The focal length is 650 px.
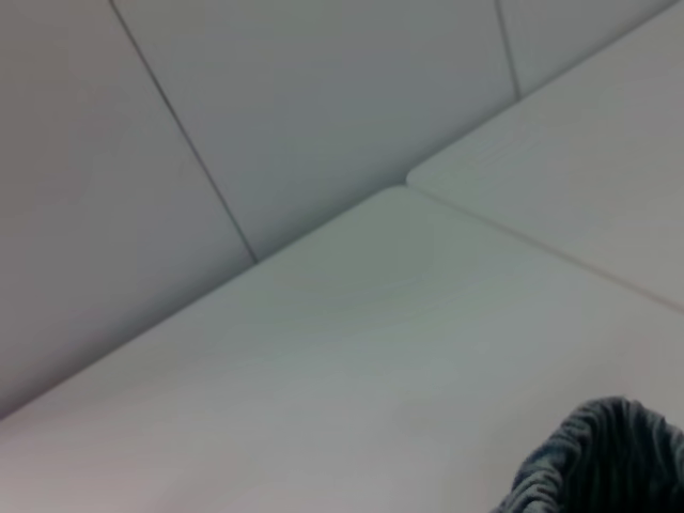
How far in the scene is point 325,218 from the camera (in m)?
0.756

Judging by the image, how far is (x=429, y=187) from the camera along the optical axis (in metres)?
0.716

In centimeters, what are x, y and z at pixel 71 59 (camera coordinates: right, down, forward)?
(-24.5, -17.6, 57.8)

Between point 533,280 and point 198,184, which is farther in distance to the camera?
point 198,184

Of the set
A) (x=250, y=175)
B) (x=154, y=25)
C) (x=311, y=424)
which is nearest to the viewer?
(x=311, y=424)

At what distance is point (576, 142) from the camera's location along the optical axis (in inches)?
26.85

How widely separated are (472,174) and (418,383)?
0.977ft

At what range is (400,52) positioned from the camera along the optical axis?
2.352 ft

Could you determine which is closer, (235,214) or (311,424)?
(311,424)

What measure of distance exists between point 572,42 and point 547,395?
1.789 feet

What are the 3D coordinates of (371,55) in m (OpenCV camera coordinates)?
(0.025, -0.220, 0.703)

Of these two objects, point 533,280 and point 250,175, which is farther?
point 250,175

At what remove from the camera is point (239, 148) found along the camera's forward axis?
680 millimetres

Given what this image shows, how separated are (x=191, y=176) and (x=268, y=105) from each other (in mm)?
109

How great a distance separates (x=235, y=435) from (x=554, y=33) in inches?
23.98

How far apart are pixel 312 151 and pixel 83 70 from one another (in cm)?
24.2

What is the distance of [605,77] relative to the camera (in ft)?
2.548

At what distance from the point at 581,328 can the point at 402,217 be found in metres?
0.256

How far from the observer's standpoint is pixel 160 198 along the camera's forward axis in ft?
2.177

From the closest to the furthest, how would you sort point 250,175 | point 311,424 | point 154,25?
point 311,424 < point 154,25 < point 250,175

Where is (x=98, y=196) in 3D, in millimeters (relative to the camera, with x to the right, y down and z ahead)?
(-243, -60, 636)

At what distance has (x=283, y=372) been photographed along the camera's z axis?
1.804ft

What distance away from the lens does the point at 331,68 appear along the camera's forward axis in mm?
690
